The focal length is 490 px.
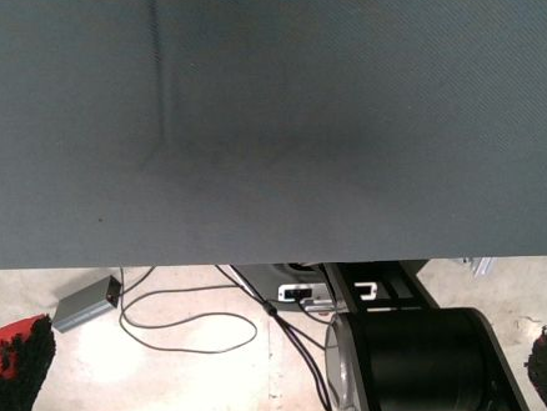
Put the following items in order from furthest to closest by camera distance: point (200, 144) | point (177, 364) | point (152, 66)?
point (177, 364) → point (200, 144) → point (152, 66)

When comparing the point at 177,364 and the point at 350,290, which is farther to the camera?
the point at 177,364

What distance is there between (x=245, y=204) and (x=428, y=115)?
0.087 m

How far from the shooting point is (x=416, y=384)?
1.730ft

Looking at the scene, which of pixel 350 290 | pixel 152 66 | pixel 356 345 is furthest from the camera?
pixel 350 290

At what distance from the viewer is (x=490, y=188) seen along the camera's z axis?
231 millimetres

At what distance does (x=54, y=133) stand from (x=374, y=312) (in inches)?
18.49

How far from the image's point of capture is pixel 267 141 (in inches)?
8.12

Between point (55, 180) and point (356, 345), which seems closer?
point (55, 180)

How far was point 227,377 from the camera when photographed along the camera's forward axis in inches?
70.81

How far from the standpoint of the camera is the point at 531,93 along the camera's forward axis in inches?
8.09

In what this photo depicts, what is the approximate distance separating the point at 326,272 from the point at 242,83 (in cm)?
62.5

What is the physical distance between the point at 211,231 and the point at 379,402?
0.354 metres

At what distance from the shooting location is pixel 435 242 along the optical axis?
248 millimetres

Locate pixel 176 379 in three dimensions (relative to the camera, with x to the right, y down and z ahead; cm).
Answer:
(-36.4, 65.1, 178.3)

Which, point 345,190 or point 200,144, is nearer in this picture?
point 200,144

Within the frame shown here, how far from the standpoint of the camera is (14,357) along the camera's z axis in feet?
0.252

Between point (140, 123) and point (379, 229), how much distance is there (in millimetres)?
122

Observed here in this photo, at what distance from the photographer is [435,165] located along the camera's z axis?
0.221m

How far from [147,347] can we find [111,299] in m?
0.343

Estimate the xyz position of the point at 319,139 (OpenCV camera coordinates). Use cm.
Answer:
(1.9, -2.8, 20.8)

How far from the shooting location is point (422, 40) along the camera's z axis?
18.8cm

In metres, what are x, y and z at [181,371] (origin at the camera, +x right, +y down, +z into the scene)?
(-0.340, 0.614, 1.759)
